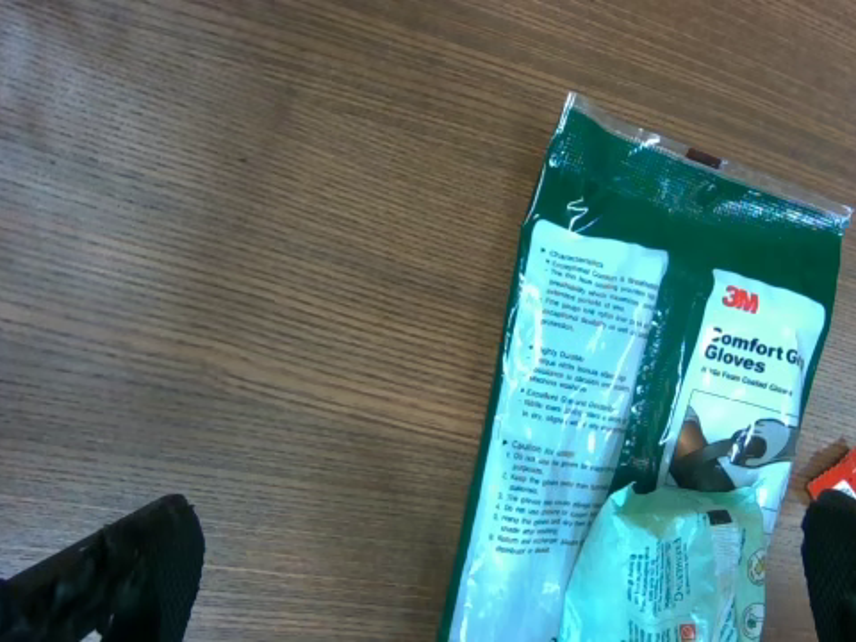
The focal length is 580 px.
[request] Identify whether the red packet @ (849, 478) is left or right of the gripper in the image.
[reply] right
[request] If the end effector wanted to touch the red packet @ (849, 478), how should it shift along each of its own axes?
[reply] right: 5.9 inches, down: 3.9 inches, forward: 4.8 inches
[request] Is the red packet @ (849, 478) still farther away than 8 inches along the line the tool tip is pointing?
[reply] nope
